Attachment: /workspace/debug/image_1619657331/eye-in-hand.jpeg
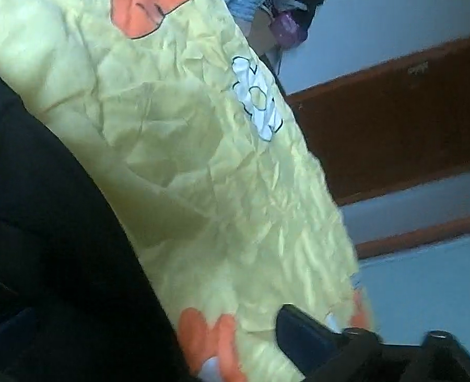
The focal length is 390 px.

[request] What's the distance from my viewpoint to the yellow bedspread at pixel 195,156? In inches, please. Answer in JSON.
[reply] {"result_in": 11.2}
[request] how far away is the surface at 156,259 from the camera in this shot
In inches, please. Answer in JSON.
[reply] {"result_in": 8.7}
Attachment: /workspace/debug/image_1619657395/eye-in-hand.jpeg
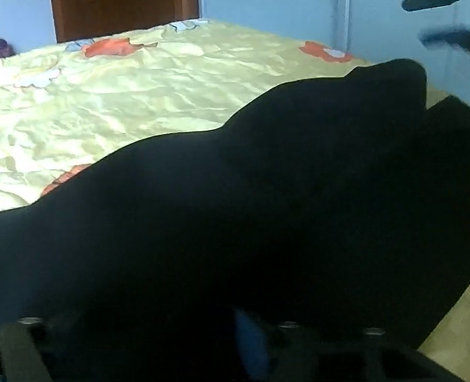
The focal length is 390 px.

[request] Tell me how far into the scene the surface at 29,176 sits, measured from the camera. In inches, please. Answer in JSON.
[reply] {"result_in": 9.9}
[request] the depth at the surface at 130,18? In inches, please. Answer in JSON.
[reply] {"result_in": 90.9}
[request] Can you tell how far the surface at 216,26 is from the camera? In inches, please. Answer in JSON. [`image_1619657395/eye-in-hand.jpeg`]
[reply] {"result_in": 26.0}
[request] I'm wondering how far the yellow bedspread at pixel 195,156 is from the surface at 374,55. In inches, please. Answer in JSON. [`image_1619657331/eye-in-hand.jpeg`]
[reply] {"result_in": 85.8}
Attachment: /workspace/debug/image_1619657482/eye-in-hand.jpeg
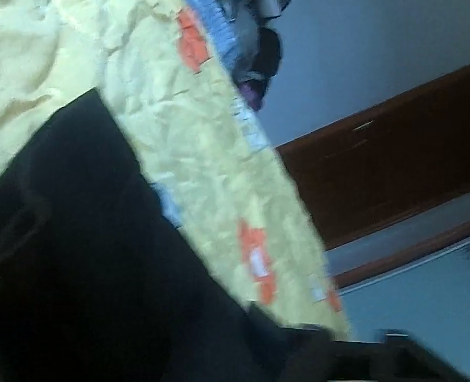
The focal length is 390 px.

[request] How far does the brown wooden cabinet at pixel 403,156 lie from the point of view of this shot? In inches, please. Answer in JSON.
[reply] {"result_in": 100.4}
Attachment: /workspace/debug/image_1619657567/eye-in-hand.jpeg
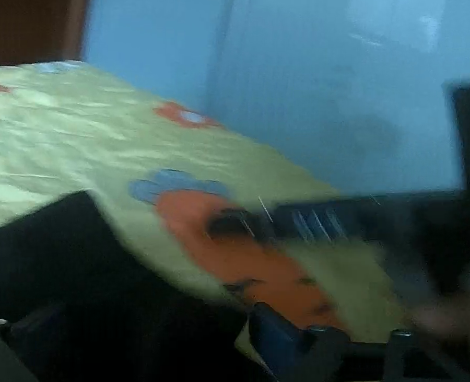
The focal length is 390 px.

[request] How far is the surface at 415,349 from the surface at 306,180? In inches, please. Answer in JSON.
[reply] {"result_in": 14.4}
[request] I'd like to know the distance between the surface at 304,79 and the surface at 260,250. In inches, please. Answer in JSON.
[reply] {"result_in": 23.3}
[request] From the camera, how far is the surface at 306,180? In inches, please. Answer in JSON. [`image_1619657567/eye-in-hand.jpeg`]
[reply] {"result_in": 17.4}
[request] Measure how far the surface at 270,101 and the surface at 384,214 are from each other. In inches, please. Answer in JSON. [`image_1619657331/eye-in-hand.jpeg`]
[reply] {"result_in": 90.0}
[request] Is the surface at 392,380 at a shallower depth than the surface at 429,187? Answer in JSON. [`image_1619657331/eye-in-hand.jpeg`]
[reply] {"result": true}
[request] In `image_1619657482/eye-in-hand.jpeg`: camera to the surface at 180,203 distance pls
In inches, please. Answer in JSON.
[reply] {"result_in": 11.2}
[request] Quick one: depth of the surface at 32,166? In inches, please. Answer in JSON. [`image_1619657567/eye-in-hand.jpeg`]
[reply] {"result_in": 11.8}
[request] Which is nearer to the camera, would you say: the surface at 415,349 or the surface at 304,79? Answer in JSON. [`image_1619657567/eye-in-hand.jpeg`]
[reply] {"result": "surface at 415,349"}
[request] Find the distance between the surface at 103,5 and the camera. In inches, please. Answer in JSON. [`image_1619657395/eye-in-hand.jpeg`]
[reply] {"result_in": 85.5}
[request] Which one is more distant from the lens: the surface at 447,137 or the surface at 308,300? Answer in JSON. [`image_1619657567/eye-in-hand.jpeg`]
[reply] {"result": "surface at 447,137"}
